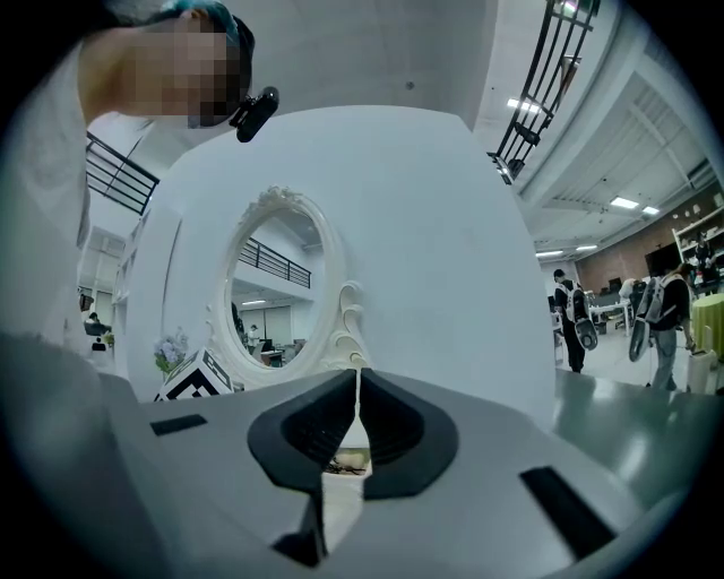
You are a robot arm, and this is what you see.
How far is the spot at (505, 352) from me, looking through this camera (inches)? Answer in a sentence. Measured from the camera, the spot at (505, 352) is 14.9 inches away.
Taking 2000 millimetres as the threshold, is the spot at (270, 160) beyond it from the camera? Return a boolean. false
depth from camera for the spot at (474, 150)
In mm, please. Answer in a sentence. The distance between the lens and the spot at (474, 150) is 530 millimetres.
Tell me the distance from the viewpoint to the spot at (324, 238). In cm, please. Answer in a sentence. The camera is separated from the spot at (324, 238) by 48.6 centimetres.
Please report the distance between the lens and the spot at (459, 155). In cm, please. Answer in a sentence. Measured from the camera, the spot at (459, 155) is 53.0 centimetres away.
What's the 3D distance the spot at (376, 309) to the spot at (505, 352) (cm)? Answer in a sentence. The Euclidean distance from the spot at (376, 309) to the spot at (505, 352) measures 38.6 centimetres.
